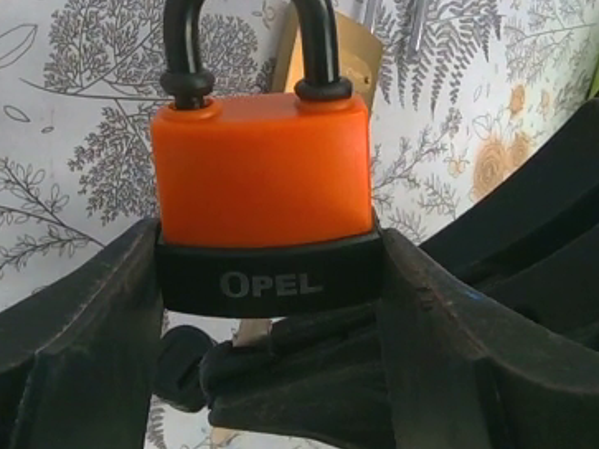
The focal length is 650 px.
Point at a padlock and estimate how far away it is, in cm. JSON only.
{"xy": [268, 228], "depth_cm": 12.4}
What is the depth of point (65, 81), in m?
0.208
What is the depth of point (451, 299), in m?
0.098
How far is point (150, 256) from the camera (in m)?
0.135
